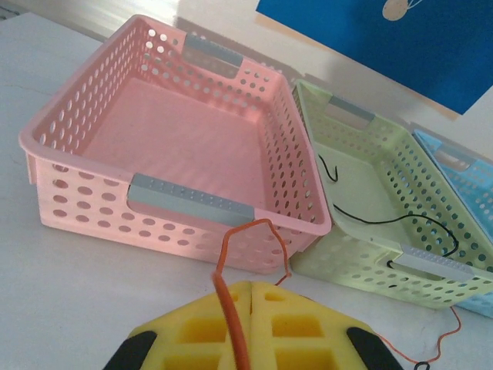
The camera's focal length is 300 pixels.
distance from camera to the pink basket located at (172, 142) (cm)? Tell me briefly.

Depth: 34.7 cm.

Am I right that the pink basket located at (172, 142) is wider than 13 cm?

Yes

